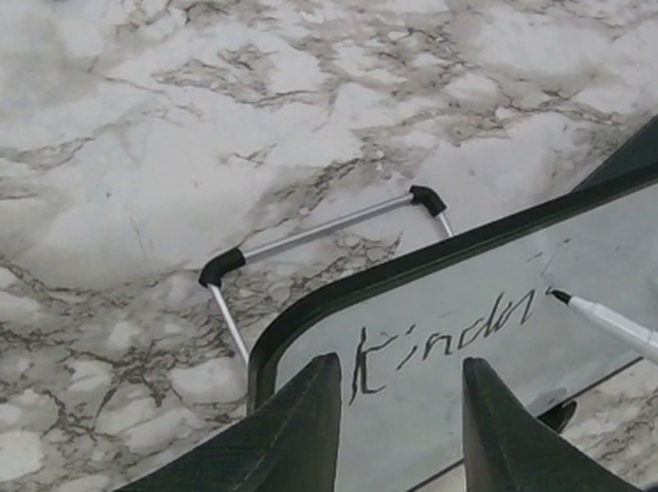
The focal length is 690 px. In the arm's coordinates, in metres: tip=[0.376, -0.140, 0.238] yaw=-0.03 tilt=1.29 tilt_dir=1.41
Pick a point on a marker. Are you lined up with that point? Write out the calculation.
Marker: pixel (655, 347)
Going straight down, the gripper lands at: (224, 479)
Offset right in the picture: about 0.108 m
Offset up in the picture: about 0.030 m
Picture right, in the arm's axes = (cos(yaw), sin(yaw)) = (cos(-0.03), sin(-0.03)) = (1.000, -0.030)
Picture up, in the arm's axes = (-sin(yaw), cos(yaw)) = (0.030, 1.000)
Move = offset right * picture right + offset up * picture up = 0.108 * (1.000, -0.030) + 0.030 * (0.030, 1.000) = (0.109, 0.027) m
Target = tip + move = (0.376, -0.140) + (0.109, 0.027) = (0.485, -0.113) m
Distance to move = sqrt(0.109^2 + 0.027^2) = 0.112 m
Lined up (within 0.02 m)? 0.112 >= 0.02, so no
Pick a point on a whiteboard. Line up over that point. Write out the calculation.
Whiteboard: pixel (403, 320)
Going straight down, the gripper lands at: (224, 479)
Offset right in the picture: about 0.014 m
Offset up in the picture: about 0.024 m
Picture right, in the arm's axes = (cos(yaw), sin(yaw)) = (cos(-0.03), sin(-0.03)) = (1.000, -0.030)
Picture up, in the arm's axes = (-sin(yaw), cos(yaw)) = (0.030, 1.000)
Move = offset right * picture right + offset up * picture up = 0.014 * (1.000, -0.030) + 0.024 * (0.030, 1.000) = (0.015, 0.024) m
Target = tip + move = (0.376, -0.140) + (0.015, 0.024) = (0.391, -0.116) m
Distance to move = sqrt(0.015^2 + 0.024^2) = 0.028 m
Lined up before the move (within 0.02 m)? 0.028 >= 0.02, so no
